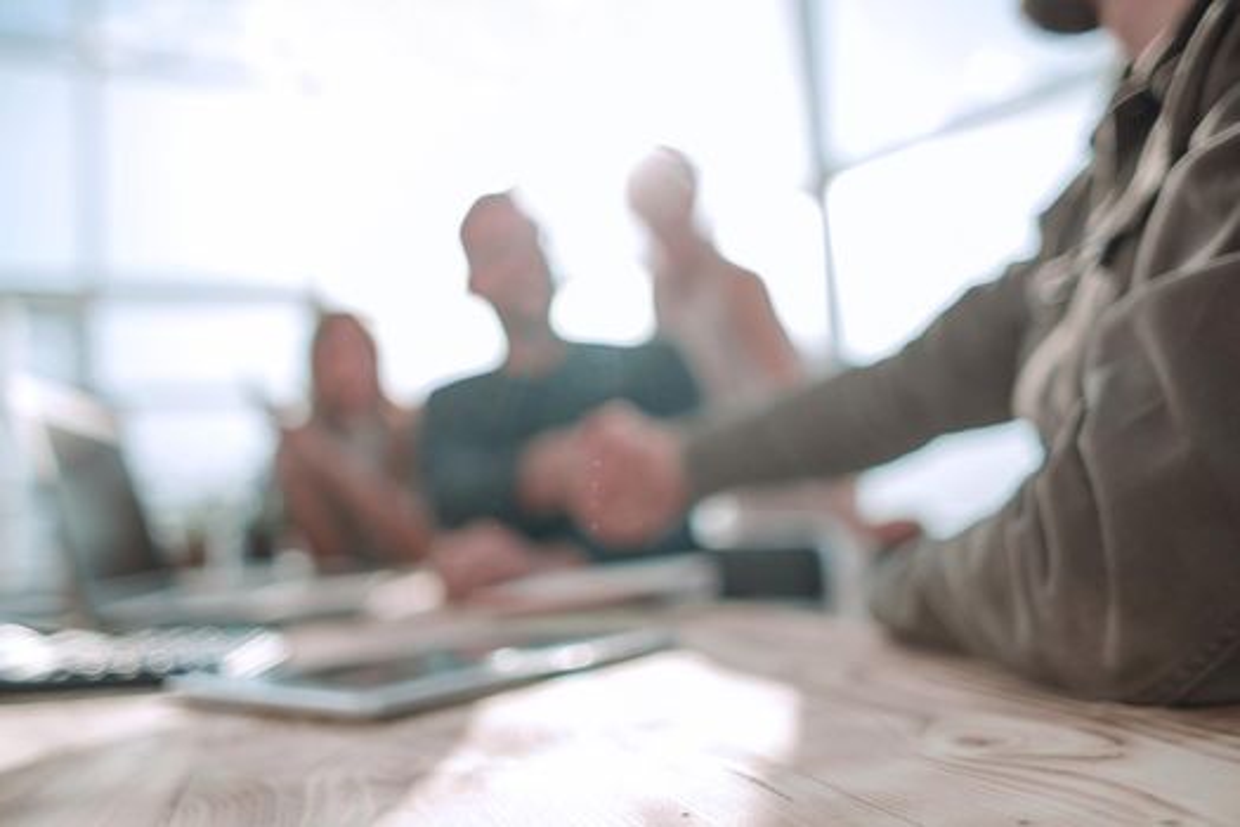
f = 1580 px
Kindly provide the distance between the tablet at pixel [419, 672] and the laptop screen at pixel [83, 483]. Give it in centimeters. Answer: Just about 54.3 cm.
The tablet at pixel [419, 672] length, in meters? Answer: That's around 0.269 m.
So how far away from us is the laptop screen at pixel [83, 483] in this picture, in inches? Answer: The camera is 50.8 in from the laptop screen at pixel [83, 483].
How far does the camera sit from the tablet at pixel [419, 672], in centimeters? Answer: Roughly 86.5 cm.
